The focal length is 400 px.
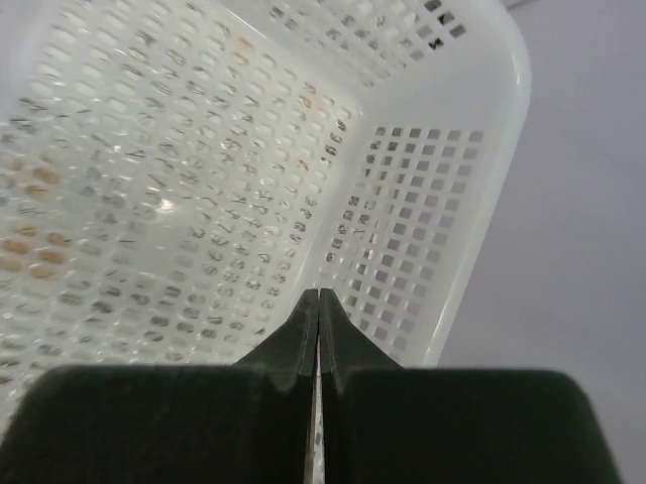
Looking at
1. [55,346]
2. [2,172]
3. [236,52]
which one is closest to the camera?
[2,172]

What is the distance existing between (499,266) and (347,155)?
156mm

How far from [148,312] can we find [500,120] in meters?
0.229

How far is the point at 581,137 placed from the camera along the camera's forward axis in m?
0.286

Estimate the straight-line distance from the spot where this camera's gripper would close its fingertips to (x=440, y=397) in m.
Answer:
0.117

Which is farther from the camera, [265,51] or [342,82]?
[342,82]

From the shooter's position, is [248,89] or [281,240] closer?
[248,89]

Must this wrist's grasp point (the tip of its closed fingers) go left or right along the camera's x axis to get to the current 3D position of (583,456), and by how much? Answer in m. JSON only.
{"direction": "right", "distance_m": 0.021}

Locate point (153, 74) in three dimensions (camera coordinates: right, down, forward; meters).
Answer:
(-0.092, -0.094, 0.214)

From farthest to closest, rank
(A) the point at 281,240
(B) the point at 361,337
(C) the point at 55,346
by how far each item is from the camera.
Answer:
1. (A) the point at 281,240
2. (C) the point at 55,346
3. (B) the point at 361,337

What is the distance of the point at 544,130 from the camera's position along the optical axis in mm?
289

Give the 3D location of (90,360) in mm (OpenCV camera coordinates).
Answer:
(-132, 65, 222)

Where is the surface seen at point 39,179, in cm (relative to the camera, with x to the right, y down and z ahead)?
(-14.2, -3.3, 19.7)

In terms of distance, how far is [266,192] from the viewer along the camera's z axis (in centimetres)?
25.8

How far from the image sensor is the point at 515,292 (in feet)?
1.078

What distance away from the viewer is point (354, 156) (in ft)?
0.944

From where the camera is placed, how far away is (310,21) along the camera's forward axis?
0.237 metres

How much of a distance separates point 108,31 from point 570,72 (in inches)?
11.56

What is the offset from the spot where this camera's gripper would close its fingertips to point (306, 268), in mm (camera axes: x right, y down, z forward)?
(-11, -3, 134)

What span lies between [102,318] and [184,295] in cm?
4.6

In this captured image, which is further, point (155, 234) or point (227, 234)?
point (227, 234)

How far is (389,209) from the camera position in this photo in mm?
251

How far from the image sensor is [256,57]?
0.239 meters

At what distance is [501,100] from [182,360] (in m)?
0.244

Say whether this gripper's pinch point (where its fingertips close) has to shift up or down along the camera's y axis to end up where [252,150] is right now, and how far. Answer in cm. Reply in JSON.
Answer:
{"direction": "up", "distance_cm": 7.9}

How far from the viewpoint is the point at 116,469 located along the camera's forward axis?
0.029 meters

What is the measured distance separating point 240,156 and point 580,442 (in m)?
0.237
